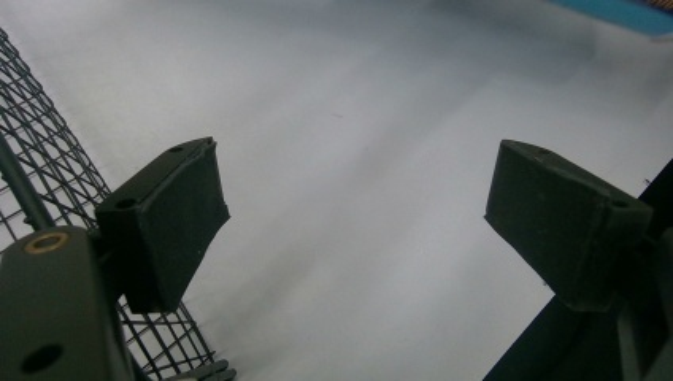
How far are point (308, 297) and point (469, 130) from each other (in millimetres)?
124

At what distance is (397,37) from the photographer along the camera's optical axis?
0.211 meters

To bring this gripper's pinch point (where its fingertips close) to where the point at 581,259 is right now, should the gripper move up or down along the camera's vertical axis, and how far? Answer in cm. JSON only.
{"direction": "down", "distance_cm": 1.8}

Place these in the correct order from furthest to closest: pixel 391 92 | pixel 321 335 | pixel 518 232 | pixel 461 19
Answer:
1. pixel 461 19
2. pixel 391 92
3. pixel 321 335
4. pixel 518 232

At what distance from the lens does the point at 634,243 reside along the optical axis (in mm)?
65

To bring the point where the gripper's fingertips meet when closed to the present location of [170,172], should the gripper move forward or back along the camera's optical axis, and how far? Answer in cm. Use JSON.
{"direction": "back", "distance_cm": 3.2}

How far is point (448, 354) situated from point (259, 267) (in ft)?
0.294

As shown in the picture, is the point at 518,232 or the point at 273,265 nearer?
the point at 518,232

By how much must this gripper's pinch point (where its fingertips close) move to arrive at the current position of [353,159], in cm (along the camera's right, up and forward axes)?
(0.4, 1.1, 6.9)

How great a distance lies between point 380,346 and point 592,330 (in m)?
0.099

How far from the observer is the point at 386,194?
17.2 centimetres

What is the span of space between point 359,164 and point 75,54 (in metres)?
0.162

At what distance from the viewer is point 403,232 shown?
0.165m

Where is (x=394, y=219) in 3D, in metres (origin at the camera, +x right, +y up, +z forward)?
(0.028, -0.014, 0.167)

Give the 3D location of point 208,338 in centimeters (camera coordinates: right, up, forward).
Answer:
(-5.2, -6.0, 13.9)

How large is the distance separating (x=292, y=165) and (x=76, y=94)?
4.58 inches

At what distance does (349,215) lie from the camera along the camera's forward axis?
0.542ft

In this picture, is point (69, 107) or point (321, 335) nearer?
point (321, 335)

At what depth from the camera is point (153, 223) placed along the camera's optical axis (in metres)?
0.067

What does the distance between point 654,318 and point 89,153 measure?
0.671ft

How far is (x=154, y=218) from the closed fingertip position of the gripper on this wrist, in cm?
5.8

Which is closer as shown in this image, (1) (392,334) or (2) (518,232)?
(2) (518,232)

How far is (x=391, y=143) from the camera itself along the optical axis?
18.3 centimetres

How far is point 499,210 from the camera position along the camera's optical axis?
92mm

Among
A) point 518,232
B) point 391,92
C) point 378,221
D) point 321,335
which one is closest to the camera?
point 518,232

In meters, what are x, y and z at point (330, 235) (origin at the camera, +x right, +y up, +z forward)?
(-0.003, -0.021, 0.161)

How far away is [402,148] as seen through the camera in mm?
182
